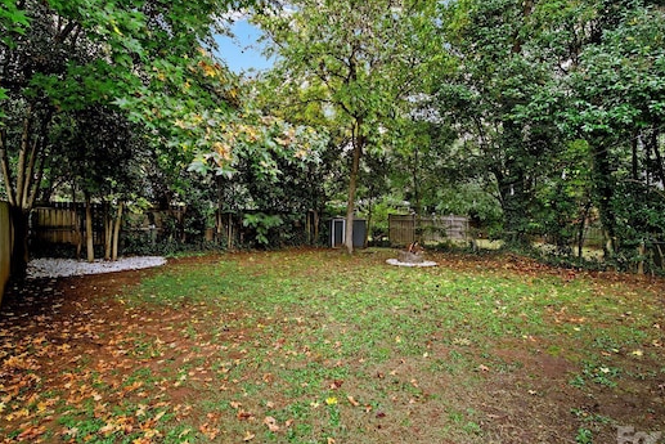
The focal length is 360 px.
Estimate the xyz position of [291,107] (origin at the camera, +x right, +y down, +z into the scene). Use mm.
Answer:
(-1122, -3132, 9910)

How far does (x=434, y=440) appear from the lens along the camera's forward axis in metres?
2.26

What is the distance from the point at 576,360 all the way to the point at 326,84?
8.52 metres

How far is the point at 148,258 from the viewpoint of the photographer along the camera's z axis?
953cm

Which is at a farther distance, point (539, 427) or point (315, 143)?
point (315, 143)

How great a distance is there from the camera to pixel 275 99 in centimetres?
968

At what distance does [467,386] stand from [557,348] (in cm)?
146

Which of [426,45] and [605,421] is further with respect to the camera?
[426,45]

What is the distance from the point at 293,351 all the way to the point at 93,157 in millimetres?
7097

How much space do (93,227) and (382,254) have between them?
793 centimetres

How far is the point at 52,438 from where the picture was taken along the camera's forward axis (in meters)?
2.32

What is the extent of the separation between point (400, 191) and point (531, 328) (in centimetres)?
862

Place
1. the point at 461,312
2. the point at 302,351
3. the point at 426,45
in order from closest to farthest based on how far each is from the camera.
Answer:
the point at 302,351
the point at 461,312
the point at 426,45

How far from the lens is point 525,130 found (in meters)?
9.35

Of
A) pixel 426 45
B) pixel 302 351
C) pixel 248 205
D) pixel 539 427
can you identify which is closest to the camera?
pixel 539 427

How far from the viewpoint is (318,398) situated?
279cm

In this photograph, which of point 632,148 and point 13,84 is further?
point 632,148

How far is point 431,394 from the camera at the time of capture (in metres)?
2.82

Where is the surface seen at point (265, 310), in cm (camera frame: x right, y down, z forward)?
(-94, 125, 505)

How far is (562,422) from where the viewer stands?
7.95 feet

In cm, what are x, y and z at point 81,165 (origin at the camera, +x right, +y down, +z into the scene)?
(-551, -124, 802)

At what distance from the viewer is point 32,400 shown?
2.75 meters

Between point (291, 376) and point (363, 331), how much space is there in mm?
1290
